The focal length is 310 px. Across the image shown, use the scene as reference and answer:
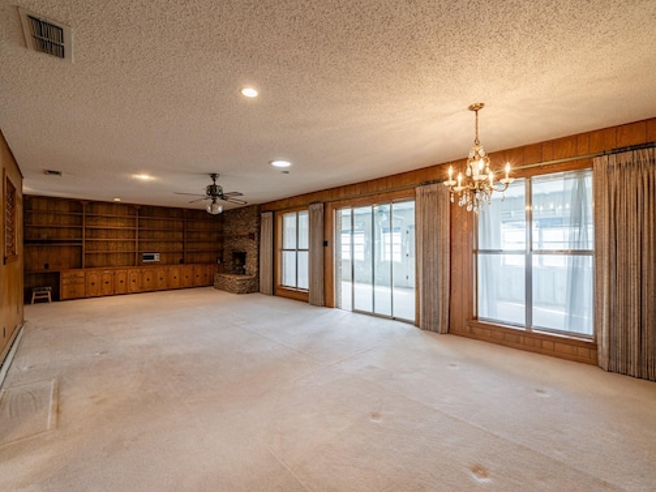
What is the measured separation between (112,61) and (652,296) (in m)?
5.36

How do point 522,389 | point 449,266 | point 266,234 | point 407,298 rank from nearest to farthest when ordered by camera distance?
point 522,389, point 449,266, point 407,298, point 266,234

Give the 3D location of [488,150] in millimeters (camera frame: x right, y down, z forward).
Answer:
(2316, -1366, 4472)

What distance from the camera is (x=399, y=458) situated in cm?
204

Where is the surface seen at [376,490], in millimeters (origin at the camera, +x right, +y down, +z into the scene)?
(281, 1417, 1778)

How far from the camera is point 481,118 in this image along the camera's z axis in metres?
3.26

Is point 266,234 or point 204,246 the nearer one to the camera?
point 266,234

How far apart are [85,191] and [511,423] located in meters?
9.23

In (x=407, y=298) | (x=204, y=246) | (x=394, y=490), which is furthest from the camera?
(x=204, y=246)

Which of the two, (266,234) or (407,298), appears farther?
(266,234)

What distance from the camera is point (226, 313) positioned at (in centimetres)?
655

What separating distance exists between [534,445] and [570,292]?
98.4 inches

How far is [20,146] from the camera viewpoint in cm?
422

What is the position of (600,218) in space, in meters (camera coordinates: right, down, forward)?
(3.18, -0.31, 3.58)

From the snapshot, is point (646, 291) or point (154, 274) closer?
point (646, 291)

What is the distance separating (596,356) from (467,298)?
1.62 m

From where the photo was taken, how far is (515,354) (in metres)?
4.02

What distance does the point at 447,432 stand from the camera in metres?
2.33

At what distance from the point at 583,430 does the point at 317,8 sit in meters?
3.45

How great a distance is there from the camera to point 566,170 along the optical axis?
12.8ft

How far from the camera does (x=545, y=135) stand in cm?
380

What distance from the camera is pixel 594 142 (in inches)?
145

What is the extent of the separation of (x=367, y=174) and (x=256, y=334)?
11.3ft
